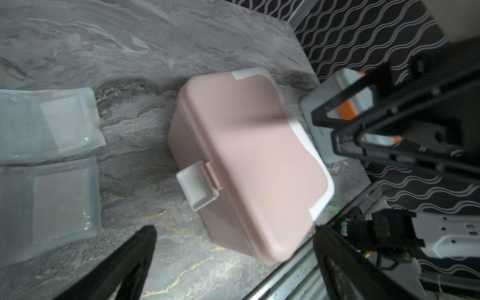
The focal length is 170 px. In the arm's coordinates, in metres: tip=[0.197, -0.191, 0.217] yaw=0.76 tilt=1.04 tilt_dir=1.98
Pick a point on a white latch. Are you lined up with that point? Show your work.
White latch: at (199, 188)
Spot straight below the gripper: (168, 236)
Error right in the picture ~ 0.005 m
Error up in the picture ~ 0.045 m
Picture right, in the arm's axes = (cos(yaw), sin(yaw)) = (cos(0.76), sin(0.76)) = (0.725, 0.689)
Picture up, in the arm's axes = (-sin(yaw), cos(yaw)) = (-0.689, 0.725)
Move = error right * picture right + error up * picture up = 0.005 * (0.725, 0.689) + 0.045 * (-0.689, 0.725) = (-0.027, 0.036) m
Target = tip + move = (0.197, -0.191) + (-0.027, 0.036) = (0.170, -0.155) m
Distance to move = sqrt((-0.027)**2 + 0.036**2) = 0.045 m
Lined up (within 0.02 m)? 0.045 >= 0.02, so no
